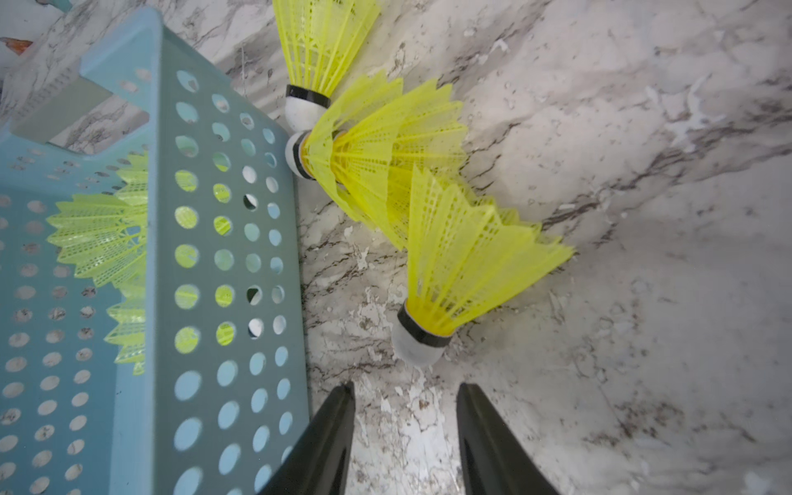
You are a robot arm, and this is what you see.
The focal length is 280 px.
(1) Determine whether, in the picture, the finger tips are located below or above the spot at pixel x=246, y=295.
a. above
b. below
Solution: b.
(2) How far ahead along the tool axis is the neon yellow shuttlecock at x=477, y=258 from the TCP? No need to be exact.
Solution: 2 centimetres.
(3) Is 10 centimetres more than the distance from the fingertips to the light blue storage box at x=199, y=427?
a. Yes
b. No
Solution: a.
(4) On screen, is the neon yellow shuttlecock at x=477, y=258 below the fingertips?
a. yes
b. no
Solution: b.
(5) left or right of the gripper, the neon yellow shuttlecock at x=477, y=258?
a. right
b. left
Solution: a.
